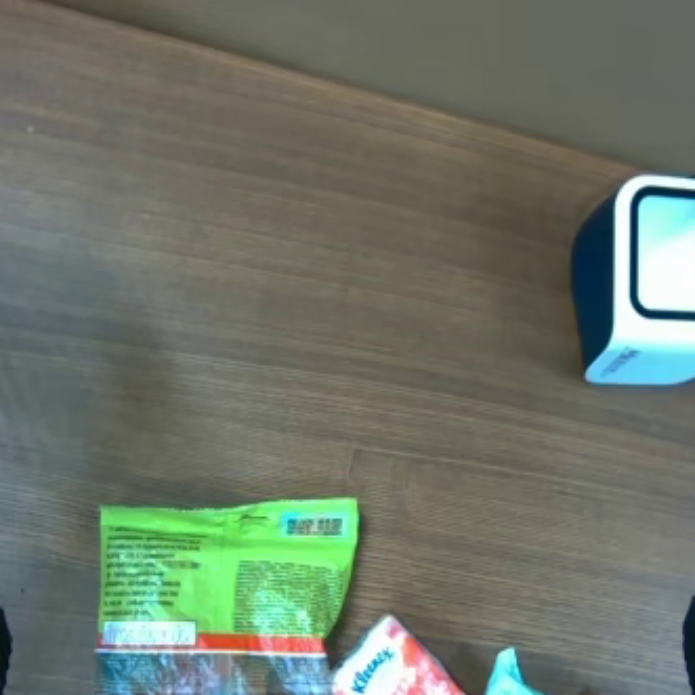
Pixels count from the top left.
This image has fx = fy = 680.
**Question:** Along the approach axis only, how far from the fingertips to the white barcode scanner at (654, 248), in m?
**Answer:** About 0.35 m along the axis.

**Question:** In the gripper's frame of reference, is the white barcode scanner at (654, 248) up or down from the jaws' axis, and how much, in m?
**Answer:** The gripper should go 0.04 m down.

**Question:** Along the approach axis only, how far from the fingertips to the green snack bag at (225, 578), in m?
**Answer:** About 0.21 m along the axis.

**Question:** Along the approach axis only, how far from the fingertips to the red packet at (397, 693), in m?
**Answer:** About 0.18 m along the axis.

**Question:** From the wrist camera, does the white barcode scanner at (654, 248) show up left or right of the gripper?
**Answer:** Right.

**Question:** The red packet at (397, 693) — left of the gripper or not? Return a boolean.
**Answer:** false

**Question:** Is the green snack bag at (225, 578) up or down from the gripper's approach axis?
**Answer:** The gripper should go down.

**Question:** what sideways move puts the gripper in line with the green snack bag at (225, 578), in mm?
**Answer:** 66 mm to the left, approximately.

